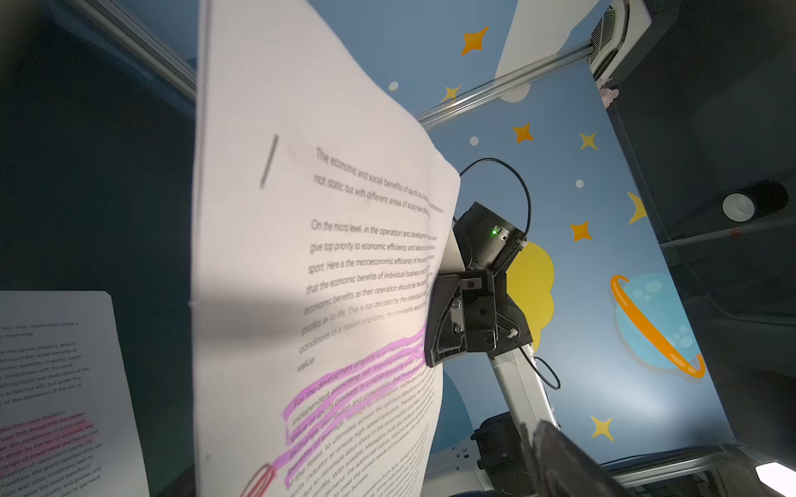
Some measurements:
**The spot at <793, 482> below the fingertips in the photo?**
Yes

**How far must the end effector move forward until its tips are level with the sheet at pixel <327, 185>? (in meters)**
Around 0.019 m

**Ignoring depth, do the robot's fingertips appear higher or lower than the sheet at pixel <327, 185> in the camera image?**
Lower

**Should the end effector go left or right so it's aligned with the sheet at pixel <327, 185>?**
Left

